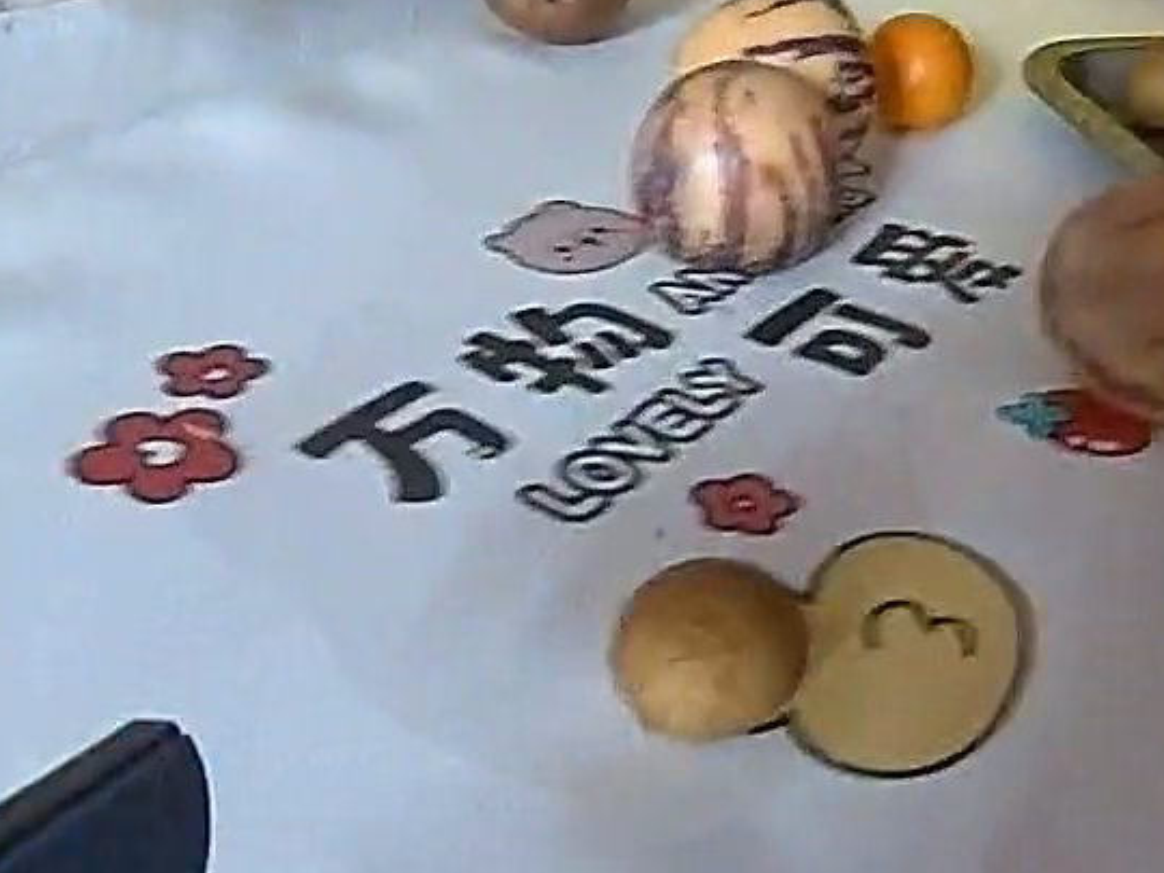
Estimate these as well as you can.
Of the brown potato-like fruit seen at <1152, 292> and the small tan fruit seen at <710, 647>, the more compact one in real life is the small tan fruit.
The horizontal direction the brown potato-like fruit seen at <1152, 292> must move in the image to reach the small tan fruit seen at <710, 647> is left.
Sliding the brown potato-like fruit seen at <1152, 292> over to the small tan fruit seen at <710, 647> would move it in the image in this vertical direction: down.
